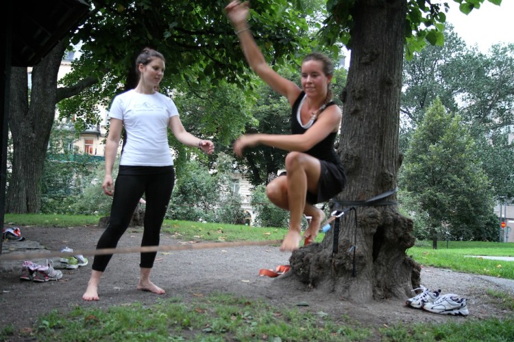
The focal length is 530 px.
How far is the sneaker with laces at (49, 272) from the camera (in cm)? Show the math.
Opposite edges: (33, 275), (62, 275)
Actual size ≈ 38.0 cm
Size in pixels = 62 - 33 = 29 px
Depth = focal length * actual size / size in pixels = 530 * 38.0 / 29 = 694.5 cm
